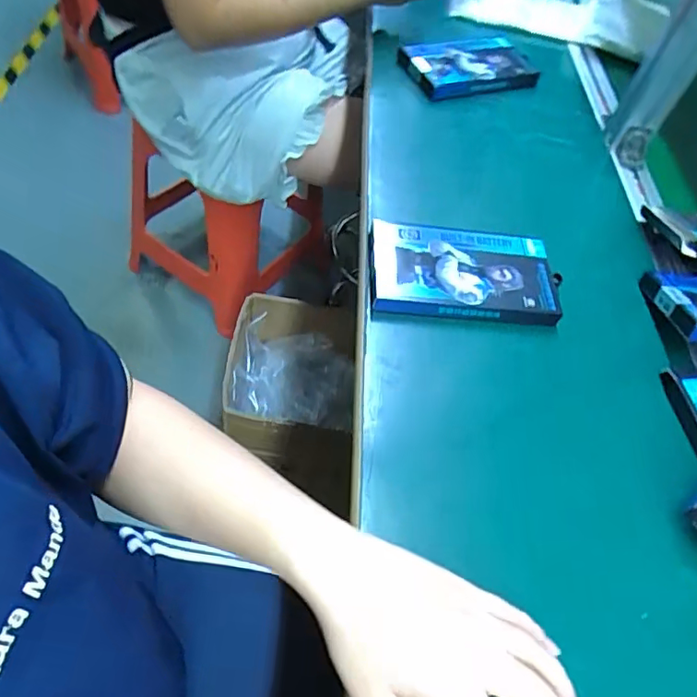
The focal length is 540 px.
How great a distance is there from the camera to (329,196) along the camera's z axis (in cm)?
135.4

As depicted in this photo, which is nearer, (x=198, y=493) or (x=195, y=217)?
(x=198, y=493)

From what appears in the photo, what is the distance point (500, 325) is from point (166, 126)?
26.87 inches

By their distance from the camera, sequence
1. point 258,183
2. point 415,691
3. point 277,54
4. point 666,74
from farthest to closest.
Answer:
point 258,183, point 277,54, point 666,74, point 415,691

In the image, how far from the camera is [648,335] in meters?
0.49

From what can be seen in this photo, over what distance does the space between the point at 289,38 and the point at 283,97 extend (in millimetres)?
99

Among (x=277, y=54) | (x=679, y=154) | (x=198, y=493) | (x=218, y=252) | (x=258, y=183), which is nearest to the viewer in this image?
(x=198, y=493)

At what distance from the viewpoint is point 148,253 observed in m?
1.26

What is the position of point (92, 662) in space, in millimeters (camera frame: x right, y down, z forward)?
(-115, 141, 242)

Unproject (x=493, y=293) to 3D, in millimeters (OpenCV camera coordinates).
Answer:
(126, -48, 469)

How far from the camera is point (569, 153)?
641 millimetres

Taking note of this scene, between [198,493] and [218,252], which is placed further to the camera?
[218,252]

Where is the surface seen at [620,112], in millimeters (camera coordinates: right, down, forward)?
(311, -269, 616)

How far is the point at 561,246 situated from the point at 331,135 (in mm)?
541

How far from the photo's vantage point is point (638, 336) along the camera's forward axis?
490mm

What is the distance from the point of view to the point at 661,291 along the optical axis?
48.3 centimetres

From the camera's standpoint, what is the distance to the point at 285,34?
29.01 inches

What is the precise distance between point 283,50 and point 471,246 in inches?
19.12

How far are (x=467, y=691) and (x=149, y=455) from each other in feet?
0.75

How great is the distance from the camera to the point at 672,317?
47.4cm

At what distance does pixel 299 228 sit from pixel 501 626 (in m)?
1.24

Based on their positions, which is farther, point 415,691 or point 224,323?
point 224,323

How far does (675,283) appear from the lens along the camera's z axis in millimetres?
506
